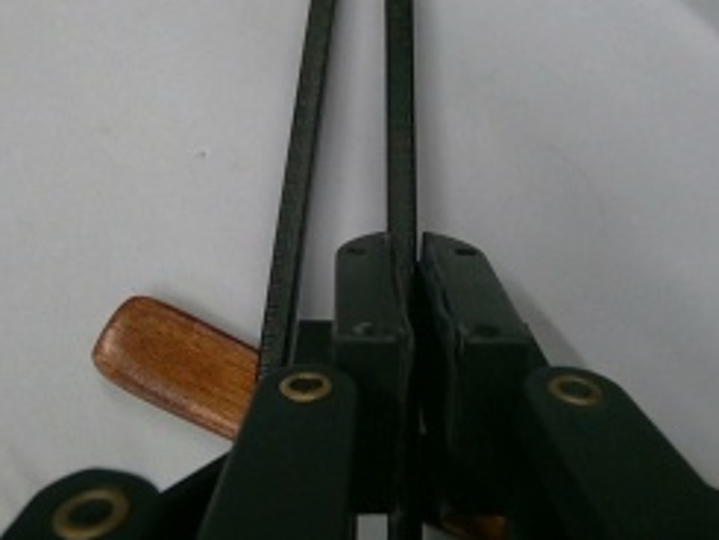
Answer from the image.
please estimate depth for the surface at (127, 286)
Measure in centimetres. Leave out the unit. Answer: 11.9
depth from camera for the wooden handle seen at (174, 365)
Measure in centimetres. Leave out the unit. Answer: 10.6
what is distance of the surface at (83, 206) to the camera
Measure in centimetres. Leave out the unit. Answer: 12.5
